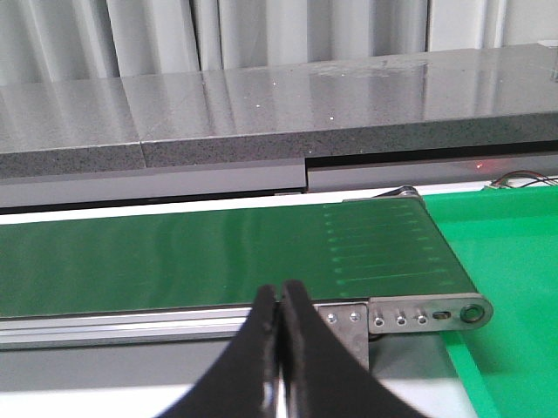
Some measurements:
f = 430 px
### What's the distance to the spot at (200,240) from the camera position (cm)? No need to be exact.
Maybe 38cm.

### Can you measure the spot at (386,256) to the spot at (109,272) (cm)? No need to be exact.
I get 22cm.

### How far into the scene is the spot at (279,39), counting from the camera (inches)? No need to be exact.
Its depth is about 46in.

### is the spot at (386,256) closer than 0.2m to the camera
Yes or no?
No

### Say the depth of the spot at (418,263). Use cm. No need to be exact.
Approximately 33cm.

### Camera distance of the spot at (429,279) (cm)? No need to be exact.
Close to 31cm.

